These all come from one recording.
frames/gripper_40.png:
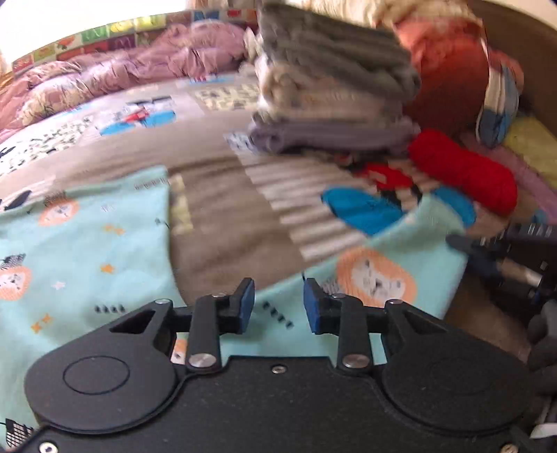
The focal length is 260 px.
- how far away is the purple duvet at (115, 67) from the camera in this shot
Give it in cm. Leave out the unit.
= 87.3
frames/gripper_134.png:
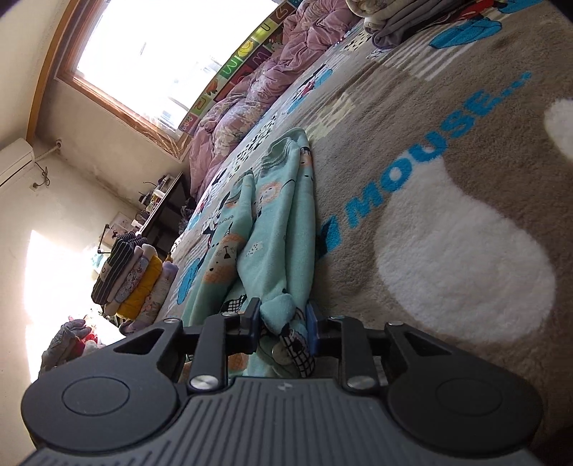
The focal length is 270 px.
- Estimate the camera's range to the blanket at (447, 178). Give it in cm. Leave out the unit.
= 13.2
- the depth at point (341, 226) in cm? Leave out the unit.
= 19.8
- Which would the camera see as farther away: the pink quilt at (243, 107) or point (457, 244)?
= pink quilt at (243, 107)
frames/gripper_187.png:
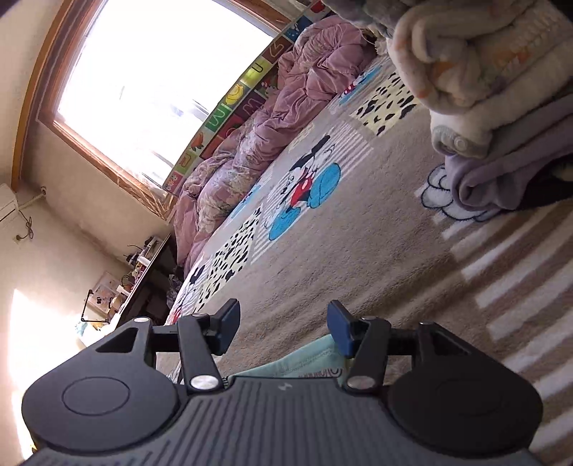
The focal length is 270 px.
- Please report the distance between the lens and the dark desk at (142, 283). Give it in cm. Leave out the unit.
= 153.0
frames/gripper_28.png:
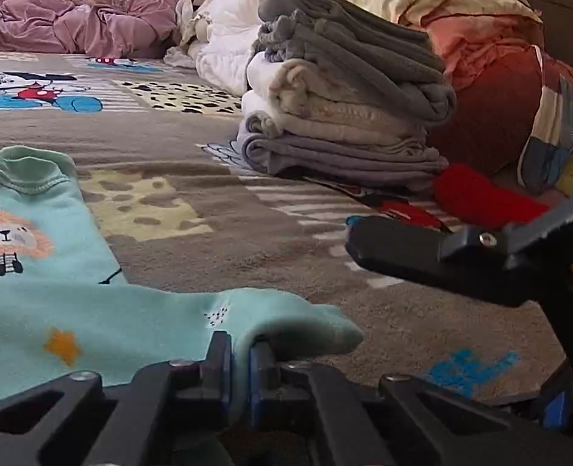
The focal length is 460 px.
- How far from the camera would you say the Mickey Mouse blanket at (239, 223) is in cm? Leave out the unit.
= 36.2
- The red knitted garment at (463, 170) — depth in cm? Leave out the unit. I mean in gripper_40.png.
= 29.3
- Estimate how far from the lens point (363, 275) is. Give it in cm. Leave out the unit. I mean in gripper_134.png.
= 15.4
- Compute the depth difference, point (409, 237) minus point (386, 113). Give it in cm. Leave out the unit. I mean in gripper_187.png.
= -19.2
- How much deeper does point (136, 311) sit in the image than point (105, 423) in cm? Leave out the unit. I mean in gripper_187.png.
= 185.7
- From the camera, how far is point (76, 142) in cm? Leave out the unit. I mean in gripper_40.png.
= 42.8
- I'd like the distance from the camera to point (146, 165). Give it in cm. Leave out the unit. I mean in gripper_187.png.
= 162.9
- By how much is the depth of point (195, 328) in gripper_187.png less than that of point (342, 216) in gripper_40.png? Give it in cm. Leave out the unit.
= 16.3
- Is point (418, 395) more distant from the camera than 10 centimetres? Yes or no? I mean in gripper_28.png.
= no
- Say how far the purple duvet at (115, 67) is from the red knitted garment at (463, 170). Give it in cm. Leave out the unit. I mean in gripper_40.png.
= 136.3
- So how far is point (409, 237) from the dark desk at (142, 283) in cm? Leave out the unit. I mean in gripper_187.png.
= 168.5
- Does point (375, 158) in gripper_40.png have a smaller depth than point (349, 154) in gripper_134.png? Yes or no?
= no
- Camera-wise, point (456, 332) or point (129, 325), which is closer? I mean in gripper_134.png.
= point (456, 332)
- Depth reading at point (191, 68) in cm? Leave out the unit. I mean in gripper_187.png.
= 130.6
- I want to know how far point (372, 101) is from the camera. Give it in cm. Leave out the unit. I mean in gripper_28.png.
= 52.5
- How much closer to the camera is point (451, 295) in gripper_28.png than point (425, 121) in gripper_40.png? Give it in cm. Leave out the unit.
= 9.1
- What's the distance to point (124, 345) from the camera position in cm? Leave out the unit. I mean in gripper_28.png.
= 15.4
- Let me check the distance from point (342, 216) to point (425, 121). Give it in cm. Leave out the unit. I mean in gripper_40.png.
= 35.1
